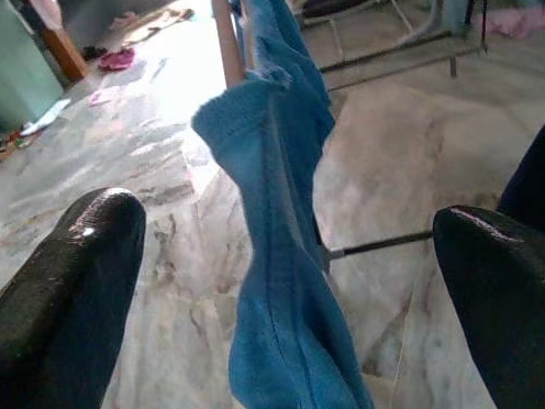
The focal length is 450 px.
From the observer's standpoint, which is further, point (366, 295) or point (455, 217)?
point (366, 295)

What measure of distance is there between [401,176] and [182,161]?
710mm

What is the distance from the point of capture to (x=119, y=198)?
0.299 feet

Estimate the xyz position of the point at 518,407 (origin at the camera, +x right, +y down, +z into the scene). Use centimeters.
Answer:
(4.0, 3.3, 7.5)

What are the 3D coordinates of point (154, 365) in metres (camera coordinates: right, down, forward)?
(-0.248, 0.337, 0.946)

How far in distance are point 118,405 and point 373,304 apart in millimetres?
550

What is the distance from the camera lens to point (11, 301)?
0.061 m

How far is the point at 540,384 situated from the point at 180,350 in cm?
95.8

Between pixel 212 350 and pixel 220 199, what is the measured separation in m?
0.461

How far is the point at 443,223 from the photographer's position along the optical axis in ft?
0.321

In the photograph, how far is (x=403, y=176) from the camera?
43.75 inches

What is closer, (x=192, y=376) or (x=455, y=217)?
(x=455, y=217)

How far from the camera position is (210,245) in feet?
3.773

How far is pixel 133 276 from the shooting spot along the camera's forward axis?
0.308 feet

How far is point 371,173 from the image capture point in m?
1.152

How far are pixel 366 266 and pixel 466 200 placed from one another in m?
0.274

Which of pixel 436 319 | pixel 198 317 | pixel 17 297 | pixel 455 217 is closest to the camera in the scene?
pixel 17 297

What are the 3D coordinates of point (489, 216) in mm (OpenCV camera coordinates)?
(42, 2, 88)

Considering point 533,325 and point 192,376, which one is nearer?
point 533,325

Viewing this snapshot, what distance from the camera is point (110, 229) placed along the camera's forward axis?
0.079 m

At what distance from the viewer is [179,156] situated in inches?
58.64

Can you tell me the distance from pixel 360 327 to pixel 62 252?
86.4 cm

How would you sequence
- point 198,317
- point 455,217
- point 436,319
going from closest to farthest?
point 455,217 → point 436,319 → point 198,317
